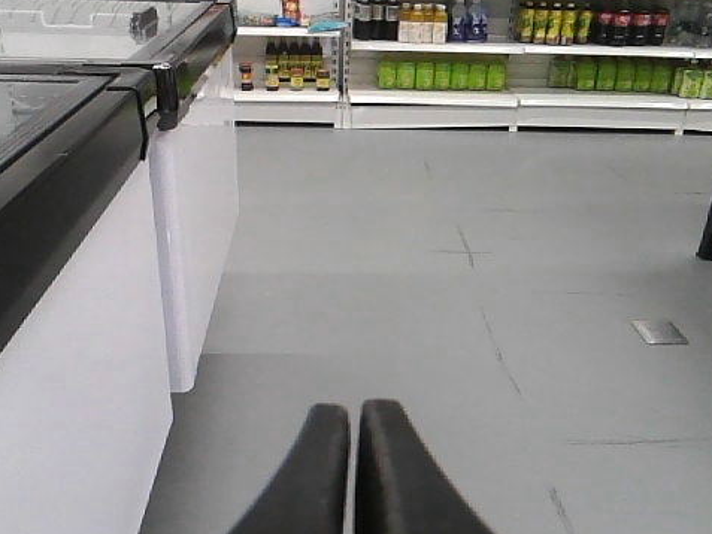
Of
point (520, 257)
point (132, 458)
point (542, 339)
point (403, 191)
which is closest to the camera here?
point (132, 458)

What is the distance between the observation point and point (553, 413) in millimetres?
1676

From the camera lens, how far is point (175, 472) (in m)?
1.474

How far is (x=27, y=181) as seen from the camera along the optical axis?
0.528 metres

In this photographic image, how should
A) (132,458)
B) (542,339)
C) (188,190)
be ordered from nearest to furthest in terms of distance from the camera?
(132,458)
(188,190)
(542,339)

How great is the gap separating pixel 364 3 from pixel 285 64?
50.7 cm

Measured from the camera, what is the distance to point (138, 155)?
0.830 metres

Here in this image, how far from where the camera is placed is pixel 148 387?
36.55 inches

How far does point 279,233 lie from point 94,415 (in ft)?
6.172

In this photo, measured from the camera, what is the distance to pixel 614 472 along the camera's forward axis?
1510 millimetres

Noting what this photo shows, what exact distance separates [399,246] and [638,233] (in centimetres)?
88.6

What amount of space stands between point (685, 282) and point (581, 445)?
967 millimetres

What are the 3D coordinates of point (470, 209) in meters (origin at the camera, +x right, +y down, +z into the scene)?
(0.444, -0.222, 2.842)

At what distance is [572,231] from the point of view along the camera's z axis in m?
2.663

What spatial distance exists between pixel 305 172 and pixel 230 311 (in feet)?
4.142

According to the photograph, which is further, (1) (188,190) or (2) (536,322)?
(2) (536,322)

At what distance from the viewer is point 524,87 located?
407.2cm

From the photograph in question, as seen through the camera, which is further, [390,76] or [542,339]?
[390,76]

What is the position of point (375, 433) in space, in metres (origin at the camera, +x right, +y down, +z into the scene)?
(0.003, 0.024, 0.105)

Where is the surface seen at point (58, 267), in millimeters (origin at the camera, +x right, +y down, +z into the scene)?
(-227, 1, 567)

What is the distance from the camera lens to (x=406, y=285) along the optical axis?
2.245 metres

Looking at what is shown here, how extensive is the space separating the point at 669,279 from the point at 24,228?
2191mm

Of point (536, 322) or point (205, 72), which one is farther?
point (536, 322)
